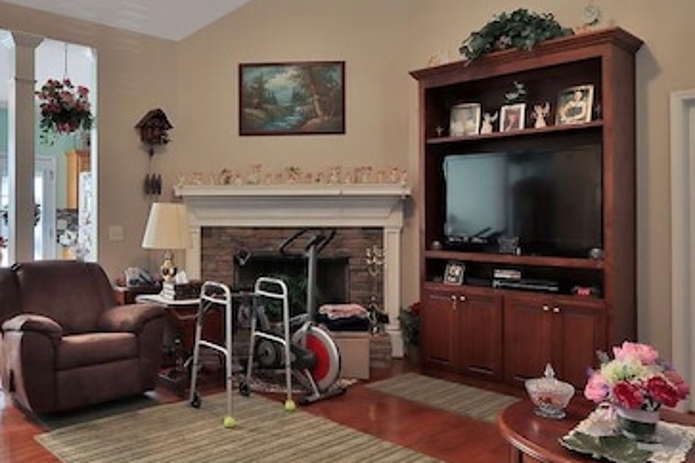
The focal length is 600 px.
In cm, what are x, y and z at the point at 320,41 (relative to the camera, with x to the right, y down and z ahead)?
(-27, -181, 564)

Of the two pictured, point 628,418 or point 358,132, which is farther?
point 358,132

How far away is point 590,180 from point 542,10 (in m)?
1.45

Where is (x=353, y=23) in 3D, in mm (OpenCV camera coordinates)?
(36, -1964, 5663)

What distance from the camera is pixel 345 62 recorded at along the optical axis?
5643 millimetres

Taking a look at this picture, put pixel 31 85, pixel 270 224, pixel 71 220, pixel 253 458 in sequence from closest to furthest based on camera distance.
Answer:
pixel 253 458
pixel 31 85
pixel 270 224
pixel 71 220

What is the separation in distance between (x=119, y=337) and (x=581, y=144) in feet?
11.4

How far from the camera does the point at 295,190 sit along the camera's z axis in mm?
5392

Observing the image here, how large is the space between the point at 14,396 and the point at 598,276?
412 centimetres

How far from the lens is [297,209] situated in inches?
217

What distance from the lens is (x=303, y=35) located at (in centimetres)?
563

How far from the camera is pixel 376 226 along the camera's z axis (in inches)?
218

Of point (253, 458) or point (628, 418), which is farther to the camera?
point (253, 458)

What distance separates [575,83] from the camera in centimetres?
471

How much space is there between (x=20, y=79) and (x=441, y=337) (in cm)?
402

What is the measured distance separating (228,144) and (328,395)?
2.61 meters

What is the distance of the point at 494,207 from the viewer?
4864mm

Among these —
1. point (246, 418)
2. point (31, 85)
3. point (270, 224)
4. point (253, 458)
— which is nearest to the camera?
point (253, 458)

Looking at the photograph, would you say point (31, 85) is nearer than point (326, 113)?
Yes

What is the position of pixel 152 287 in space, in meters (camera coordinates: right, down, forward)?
(-1.66, 0.48, 4.91)

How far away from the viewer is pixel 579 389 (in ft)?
14.0

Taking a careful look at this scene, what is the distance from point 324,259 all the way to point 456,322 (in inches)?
53.7

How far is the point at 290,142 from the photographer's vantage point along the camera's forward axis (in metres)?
5.62
